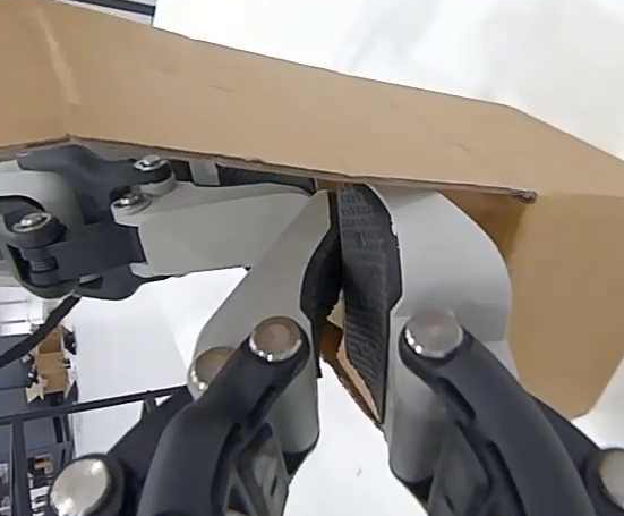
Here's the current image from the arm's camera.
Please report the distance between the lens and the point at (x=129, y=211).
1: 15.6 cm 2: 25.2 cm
1

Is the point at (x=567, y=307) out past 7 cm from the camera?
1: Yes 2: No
1

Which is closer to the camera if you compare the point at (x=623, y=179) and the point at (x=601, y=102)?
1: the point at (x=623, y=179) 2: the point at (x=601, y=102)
1

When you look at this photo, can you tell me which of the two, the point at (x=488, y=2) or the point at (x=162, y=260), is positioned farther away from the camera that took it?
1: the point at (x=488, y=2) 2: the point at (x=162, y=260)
1

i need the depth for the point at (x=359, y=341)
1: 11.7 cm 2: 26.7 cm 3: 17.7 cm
1

